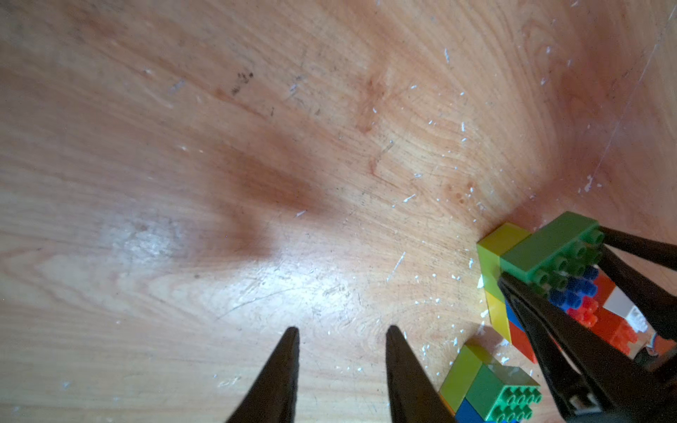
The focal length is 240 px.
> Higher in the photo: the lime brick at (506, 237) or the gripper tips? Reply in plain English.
The lime brick at (506, 237) is higher in the photo.
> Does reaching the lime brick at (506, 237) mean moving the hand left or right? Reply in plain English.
It's right for the lime brick at (506, 237).
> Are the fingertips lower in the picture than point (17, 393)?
No.
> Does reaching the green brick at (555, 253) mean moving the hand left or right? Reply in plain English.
It's right for the green brick at (555, 253).
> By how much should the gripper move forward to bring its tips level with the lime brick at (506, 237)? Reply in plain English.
Around 0.088 meters to go.
